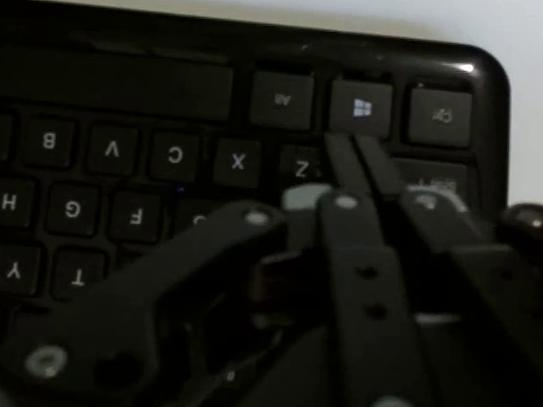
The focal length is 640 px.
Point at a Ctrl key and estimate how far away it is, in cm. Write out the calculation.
Pixel: (439, 116)
Edges: (408, 114), (471, 121)
Apparent size = √((471 − 408)² + (121 − 114)²) = 63 px
Physical size ≈ 1.9 cm
Distance from the camera = focal length × physical size / apparent size = 640 × 1.9 / 63 = 19.3 cm
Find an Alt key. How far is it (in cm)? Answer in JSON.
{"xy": [281, 100], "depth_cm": 19.0}
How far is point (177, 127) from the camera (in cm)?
19.2
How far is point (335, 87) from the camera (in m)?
0.190
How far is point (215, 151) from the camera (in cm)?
18.8
